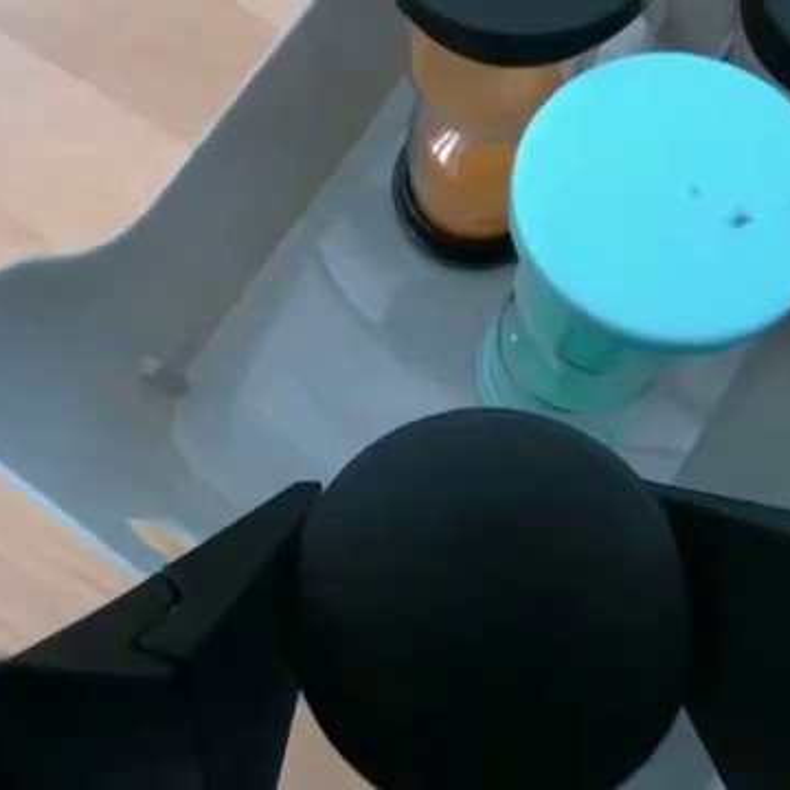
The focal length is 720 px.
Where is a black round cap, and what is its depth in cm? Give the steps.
Position in the image: (488, 637)
Endpoints: (297, 600), (683, 600)
Apparent span = 683 − 297 = 386 px
Real span ≈ 4.2 cm
Depth = focal length × real span ÷ apparent span = 720 × 4.2 ÷ 386 = 7.8 cm
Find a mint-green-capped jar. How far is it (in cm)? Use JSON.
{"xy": [672, 178], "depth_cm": 9.6}
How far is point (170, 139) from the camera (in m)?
0.212
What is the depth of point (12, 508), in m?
0.190
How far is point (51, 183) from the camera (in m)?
0.210
